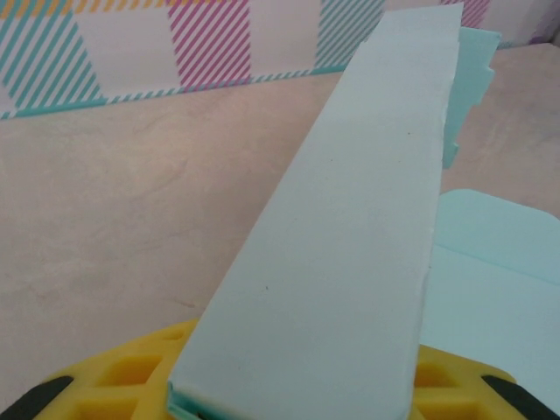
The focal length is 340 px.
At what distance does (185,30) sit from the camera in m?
0.368

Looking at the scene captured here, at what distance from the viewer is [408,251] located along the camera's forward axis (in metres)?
0.067

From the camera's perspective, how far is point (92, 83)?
1.222ft

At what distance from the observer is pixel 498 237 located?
19.3cm

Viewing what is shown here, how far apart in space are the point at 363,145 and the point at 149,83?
1.212 ft

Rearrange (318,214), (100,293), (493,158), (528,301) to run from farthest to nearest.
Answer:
(493,158) > (100,293) > (528,301) > (318,214)

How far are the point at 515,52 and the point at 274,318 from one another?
0.609 metres

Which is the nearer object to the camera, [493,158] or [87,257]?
[87,257]

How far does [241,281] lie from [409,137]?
59 millimetres

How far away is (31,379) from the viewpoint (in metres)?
0.181

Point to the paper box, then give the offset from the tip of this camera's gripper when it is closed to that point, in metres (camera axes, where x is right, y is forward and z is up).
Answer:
[350,227], offset (0.015, -0.020, 0.032)

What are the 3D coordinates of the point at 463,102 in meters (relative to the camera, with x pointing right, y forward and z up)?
(0.095, 0.172, 0.055)

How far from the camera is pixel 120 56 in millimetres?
364

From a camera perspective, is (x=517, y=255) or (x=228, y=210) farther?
(x=228, y=210)

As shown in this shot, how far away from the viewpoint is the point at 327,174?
0.281 feet

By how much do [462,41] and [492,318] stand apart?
146 mm

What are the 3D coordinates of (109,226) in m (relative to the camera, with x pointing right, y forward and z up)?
(-0.122, 0.253, -0.011)

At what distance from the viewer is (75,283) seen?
220 mm
